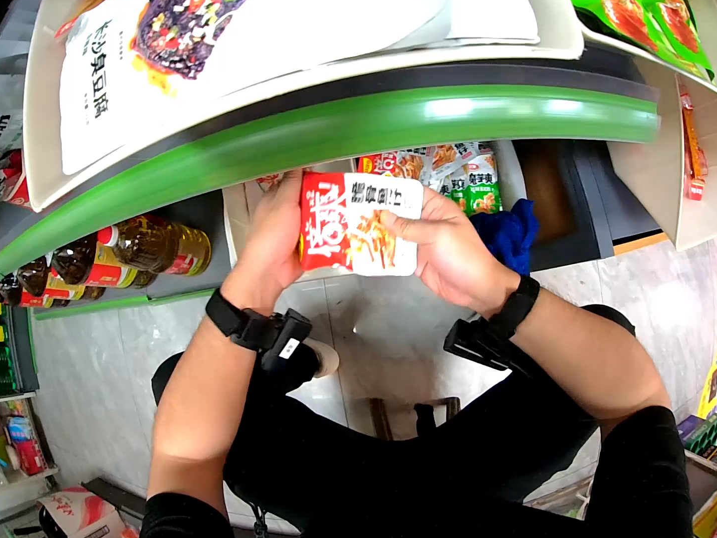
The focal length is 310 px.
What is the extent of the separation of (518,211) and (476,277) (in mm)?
261

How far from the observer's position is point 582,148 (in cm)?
32.9

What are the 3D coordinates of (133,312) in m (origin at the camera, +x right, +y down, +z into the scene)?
(-0.753, 0.152, 0.820)

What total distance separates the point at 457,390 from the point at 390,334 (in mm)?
229

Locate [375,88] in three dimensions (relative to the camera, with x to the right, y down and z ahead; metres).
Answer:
(0.010, -0.106, 0.157)

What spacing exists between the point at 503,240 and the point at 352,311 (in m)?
0.44

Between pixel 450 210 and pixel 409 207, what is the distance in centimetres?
4.0

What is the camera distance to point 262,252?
267 mm

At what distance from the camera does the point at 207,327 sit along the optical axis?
0.833ft

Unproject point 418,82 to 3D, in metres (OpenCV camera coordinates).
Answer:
(0.036, -0.110, 0.156)

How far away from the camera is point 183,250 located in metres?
0.55

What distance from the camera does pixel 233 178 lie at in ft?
0.64

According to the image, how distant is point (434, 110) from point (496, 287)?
0.15m

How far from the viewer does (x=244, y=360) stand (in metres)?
0.27

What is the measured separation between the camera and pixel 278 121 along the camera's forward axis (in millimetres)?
166

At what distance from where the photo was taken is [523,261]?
1.404 feet

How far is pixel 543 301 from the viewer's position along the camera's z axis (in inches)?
9.18
